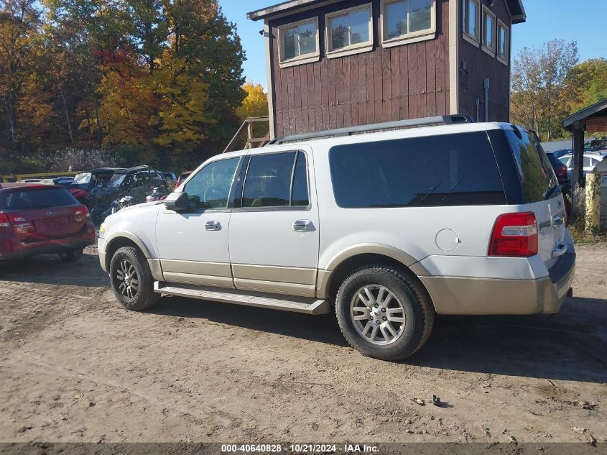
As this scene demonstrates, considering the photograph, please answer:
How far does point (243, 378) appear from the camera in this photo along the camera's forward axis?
4102 millimetres

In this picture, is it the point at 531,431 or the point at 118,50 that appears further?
the point at 118,50

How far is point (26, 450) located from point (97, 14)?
129ft

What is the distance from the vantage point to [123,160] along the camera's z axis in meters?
34.0

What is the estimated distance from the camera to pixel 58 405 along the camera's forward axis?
3.74 metres

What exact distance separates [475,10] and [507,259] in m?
11.7

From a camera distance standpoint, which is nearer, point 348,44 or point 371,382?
point 371,382

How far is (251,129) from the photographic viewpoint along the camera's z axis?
16.2m

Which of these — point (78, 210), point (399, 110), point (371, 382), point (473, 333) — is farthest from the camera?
point (399, 110)

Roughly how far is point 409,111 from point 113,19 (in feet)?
95.3

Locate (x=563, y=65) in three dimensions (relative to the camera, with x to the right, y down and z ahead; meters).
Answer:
(23.86, -14.83, 46.38)

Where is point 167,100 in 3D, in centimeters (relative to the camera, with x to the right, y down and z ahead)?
(-954, -888, 3531)

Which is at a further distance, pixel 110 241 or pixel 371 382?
pixel 110 241

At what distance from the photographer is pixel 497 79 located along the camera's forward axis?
15.8 meters

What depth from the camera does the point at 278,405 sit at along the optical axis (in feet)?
11.9

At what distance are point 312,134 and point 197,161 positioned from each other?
111 feet

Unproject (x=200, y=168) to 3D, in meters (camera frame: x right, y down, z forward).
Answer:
(-1.16, -0.66, 5.69)

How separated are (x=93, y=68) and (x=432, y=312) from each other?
127 ft

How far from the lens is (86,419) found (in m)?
3.50

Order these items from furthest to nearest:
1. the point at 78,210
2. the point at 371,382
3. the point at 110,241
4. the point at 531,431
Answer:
1. the point at 78,210
2. the point at 110,241
3. the point at 371,382
4. the point at 531,431

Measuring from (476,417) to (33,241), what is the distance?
7751 mm

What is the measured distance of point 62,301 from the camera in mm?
6832

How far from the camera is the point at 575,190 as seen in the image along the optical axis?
36.0 feet
